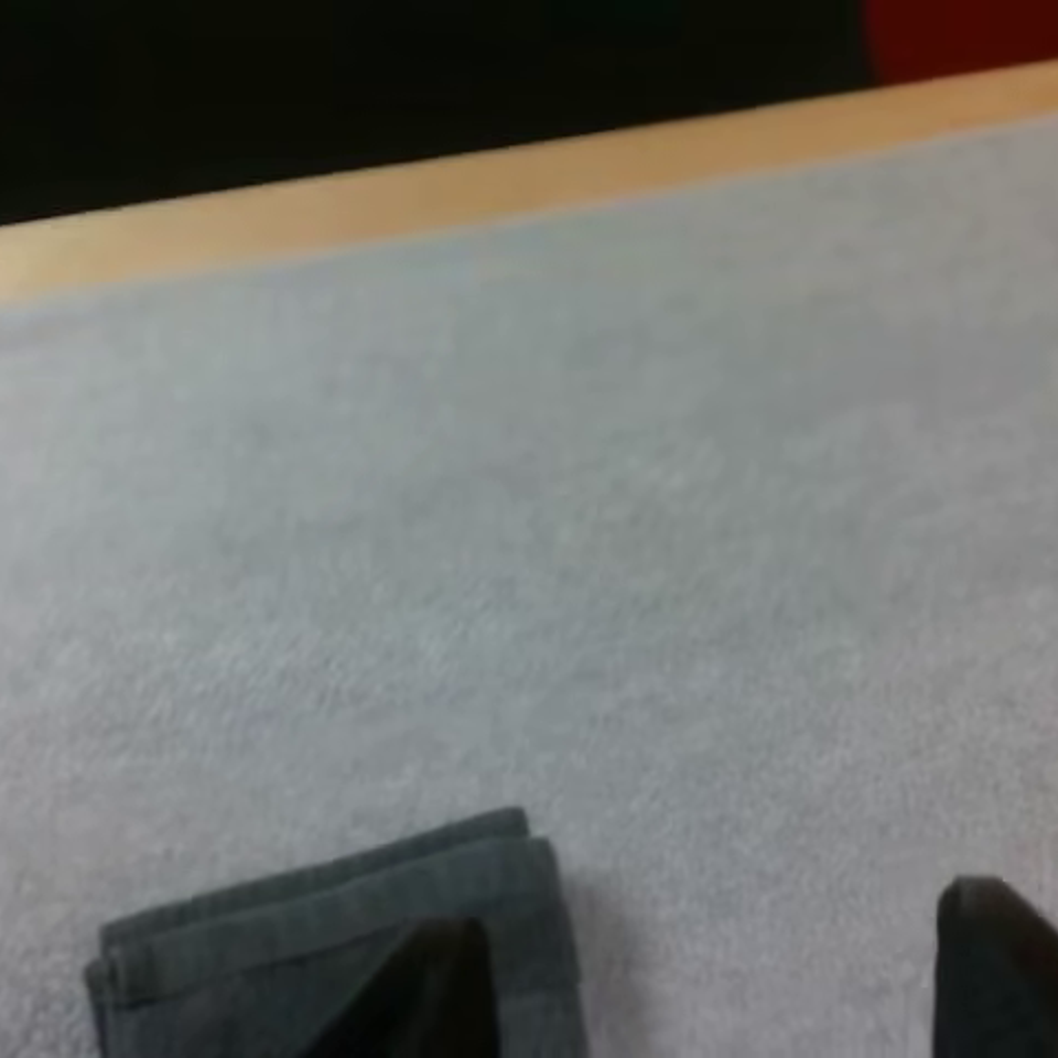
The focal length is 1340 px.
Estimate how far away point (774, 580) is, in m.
0.434
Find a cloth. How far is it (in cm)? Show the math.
Location: (241, 970)
Edge pixels: (102, 933), (569, 933)
Span in pixels = 569 - 102 = 467 px
Actual span: about 12.3 cm
Distance from the camera = focal length * actual span / span in pixels = 1340 * 12.3 / 467 = 35.3 cm
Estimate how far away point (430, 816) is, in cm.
39.9
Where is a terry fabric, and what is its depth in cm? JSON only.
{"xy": [823, 534], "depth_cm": 44.1}
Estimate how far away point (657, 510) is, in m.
0.443
